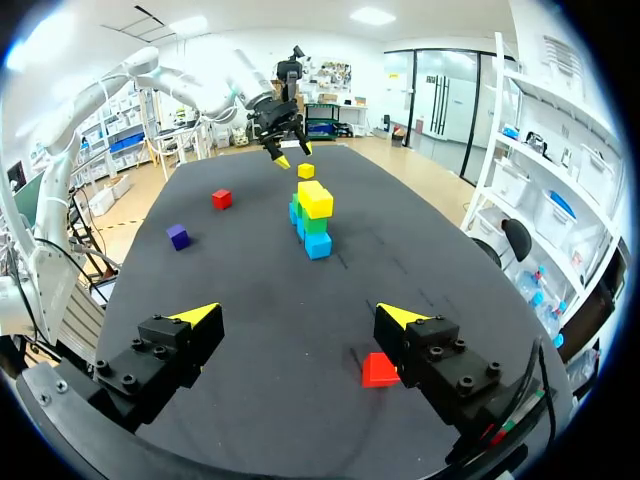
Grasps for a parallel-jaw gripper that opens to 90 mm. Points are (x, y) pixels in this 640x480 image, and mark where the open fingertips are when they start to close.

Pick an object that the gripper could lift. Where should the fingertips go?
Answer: [[166, 250], [190, 232]]

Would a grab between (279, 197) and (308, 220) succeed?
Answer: No

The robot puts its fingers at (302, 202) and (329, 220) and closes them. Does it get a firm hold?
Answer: No

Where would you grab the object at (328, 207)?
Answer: [[289, 213], [336, 205]]

